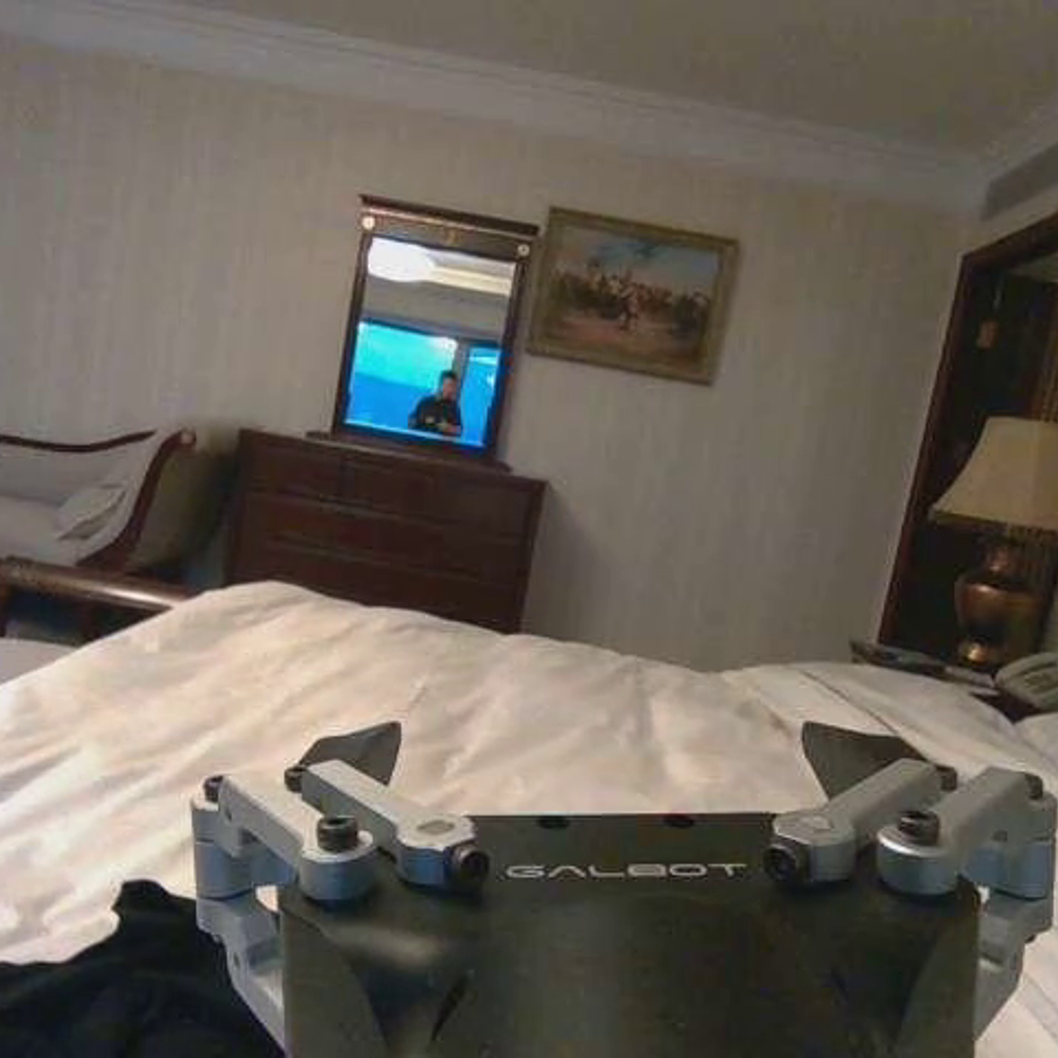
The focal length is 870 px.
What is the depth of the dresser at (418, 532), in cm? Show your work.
Physical size ≈ 109.9 cm
Edges: (235, 499), (530, 553)
Apparent size = √((530 − 235)² + (553 − 499)²) = 300 px
Depth = focal length × physical size / apparent size = 870 × 109.9 / 300 = 318.7 cm
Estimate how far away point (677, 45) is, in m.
3.057
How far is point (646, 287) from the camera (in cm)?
359.6
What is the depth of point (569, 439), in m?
3.660
